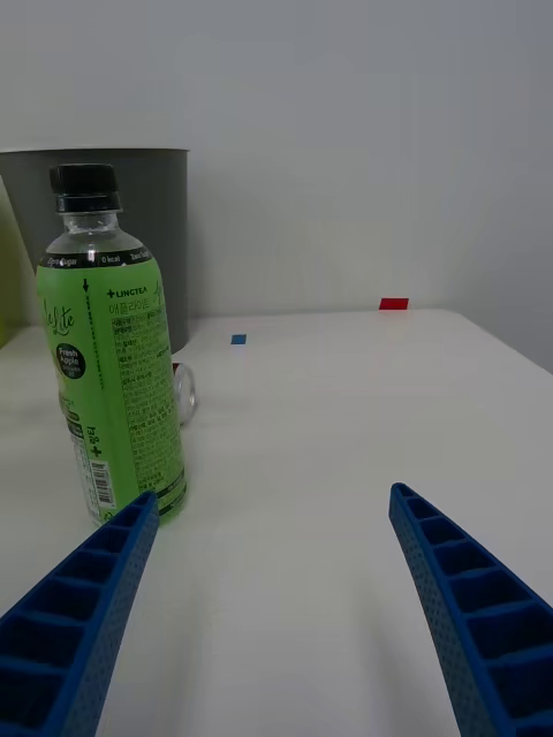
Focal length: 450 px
* **gray bin position in the image:** (150, 229)
* **pixel of the green bottle:** (111, 380)
* **depth at the point at (181, 257) (inches):** 20.7
